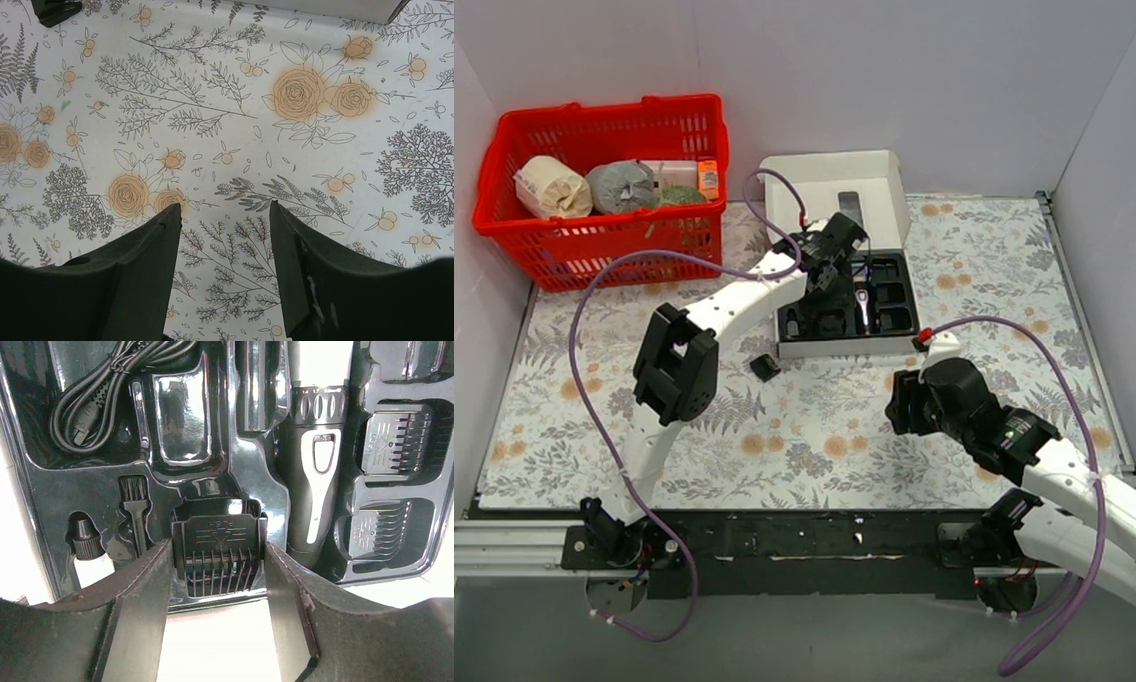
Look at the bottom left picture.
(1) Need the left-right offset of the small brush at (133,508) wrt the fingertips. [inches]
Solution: 1.9 in left
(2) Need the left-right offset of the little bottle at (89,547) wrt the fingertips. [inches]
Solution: 2.9 in left
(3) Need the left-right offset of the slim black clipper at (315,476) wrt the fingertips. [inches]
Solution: 2.3 in right
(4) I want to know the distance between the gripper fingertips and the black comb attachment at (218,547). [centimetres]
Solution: 0.7 cm
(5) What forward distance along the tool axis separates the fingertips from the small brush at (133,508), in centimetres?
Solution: 1.8 cm
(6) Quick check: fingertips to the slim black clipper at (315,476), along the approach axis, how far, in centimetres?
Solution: 4.2 cm
